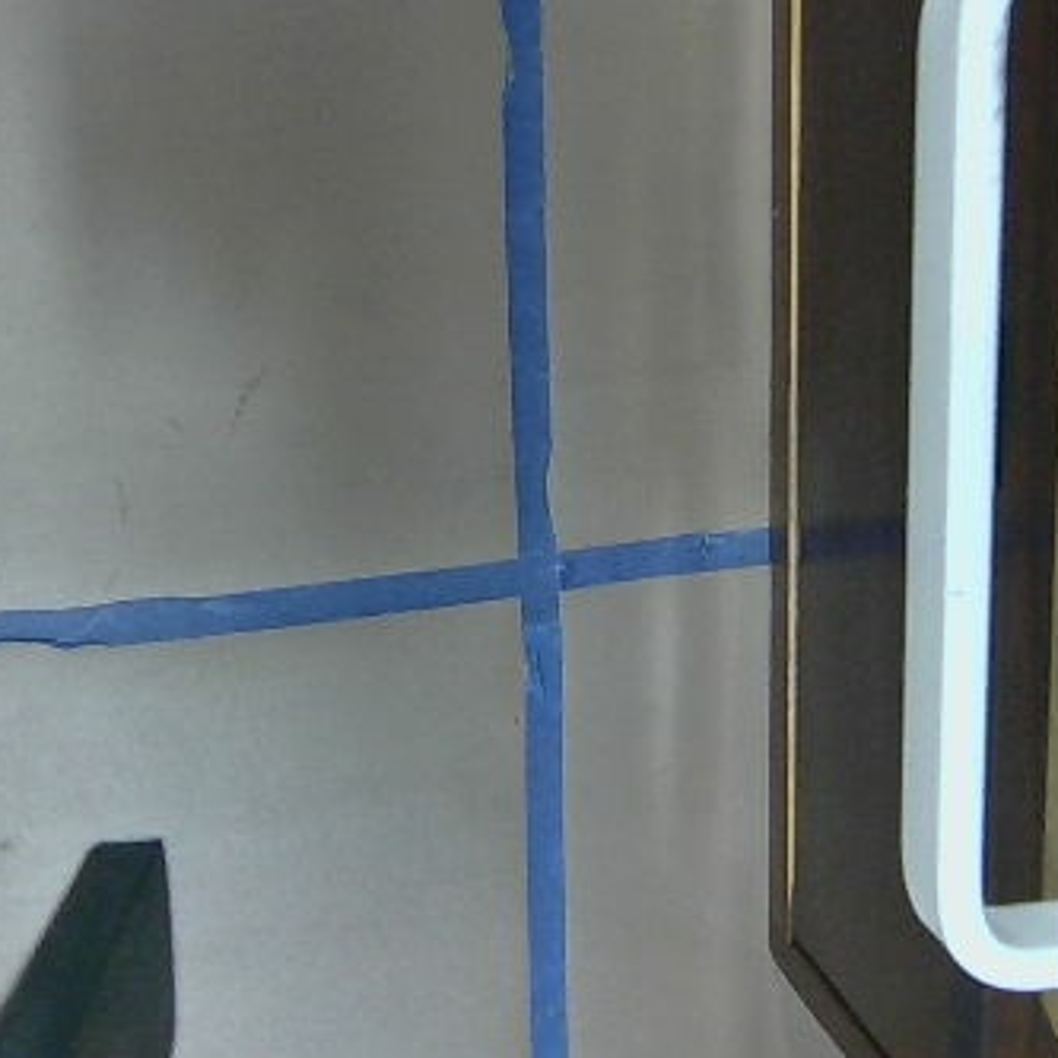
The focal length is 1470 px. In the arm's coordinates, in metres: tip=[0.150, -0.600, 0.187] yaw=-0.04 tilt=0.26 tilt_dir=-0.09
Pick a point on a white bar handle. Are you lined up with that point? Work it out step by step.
White bar handle: pixel (1008, 948)
Spot straight below the gripper: (339, 476)
Offset right in the image ≈ 0.082 m
Offset up in the image ≈ -0.050 m
Image right, in the arm's axes = (cos(yaw), sin(yaw)) = (cos(-0.04), sin(-0.04)) = (0.999, -0.040)
Image up, in the arm's axes = (-sin(yaw), cos(yaw)) = (0.040, 0.999)
Move = offset right × image right + offset up × image up = 0.082 × (0.999, -0.040) + (-0.050) × (0.040, 0.999) = (0.080, -0.053) m
New position = tip + move = (0.150, -0.600) + (0.080, -0.053) = (0.230, -0.653) m
Length of the move = √(0.080² + (-0.053)²) = 0.096 m
Lined up (within 0.02 m)? 0.096 ≥ 0.02, so no
